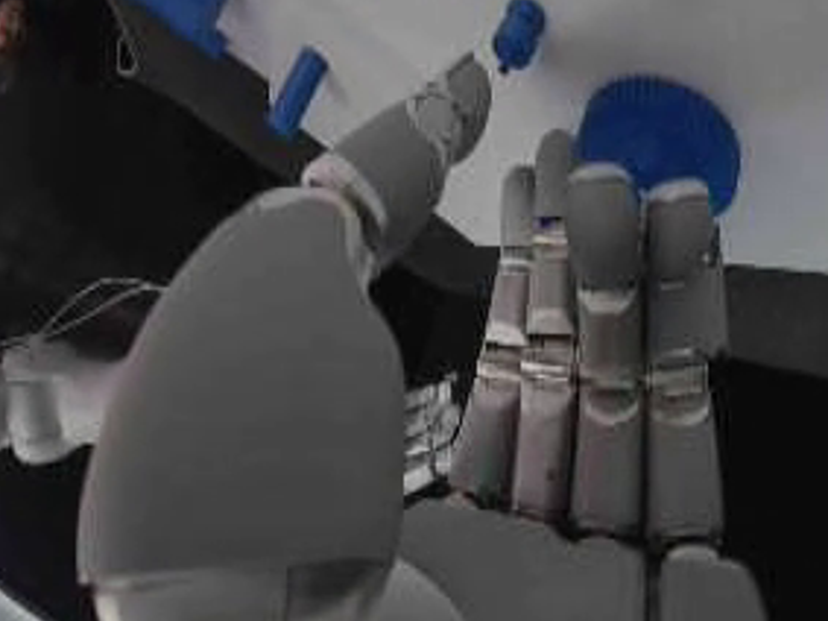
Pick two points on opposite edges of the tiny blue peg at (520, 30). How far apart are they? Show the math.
Real size ≈ 2.2 cm
Opposite edges: (500, 72), (535, 1)
Size in pixels = √((535 - 500)² + (72 - 1)²) = 79 px
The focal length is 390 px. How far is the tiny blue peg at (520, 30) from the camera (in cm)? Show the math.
Depth = focal length × real size / size in pixels = 390 × 2.2 / 79 = 10.9 cm
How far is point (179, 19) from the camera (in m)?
0.172
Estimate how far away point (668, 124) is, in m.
0.105
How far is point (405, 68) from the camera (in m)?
0.173
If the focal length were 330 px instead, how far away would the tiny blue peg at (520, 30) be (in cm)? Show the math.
Depth = focal length × real size / size in pixels = 330 × 2.2 / 79 = 9.2 cm
